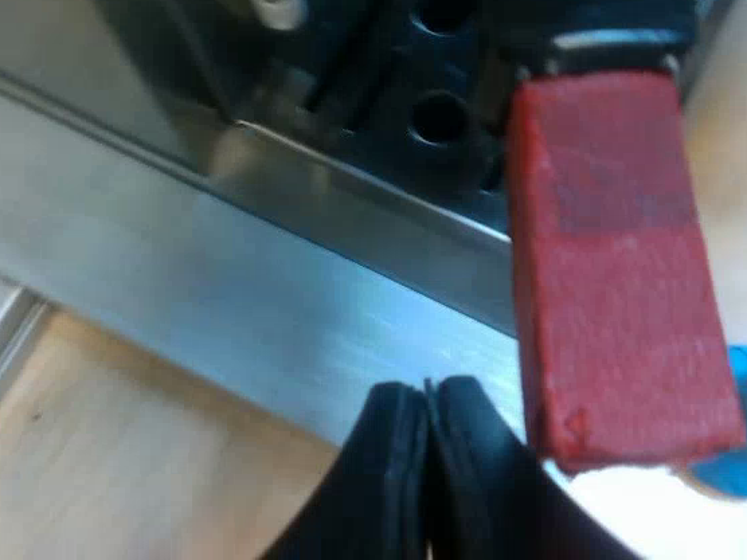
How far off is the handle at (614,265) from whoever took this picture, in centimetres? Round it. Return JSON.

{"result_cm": 9}

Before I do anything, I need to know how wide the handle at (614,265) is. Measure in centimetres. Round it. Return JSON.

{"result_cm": 2}

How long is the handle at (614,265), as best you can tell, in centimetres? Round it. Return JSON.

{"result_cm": 4}

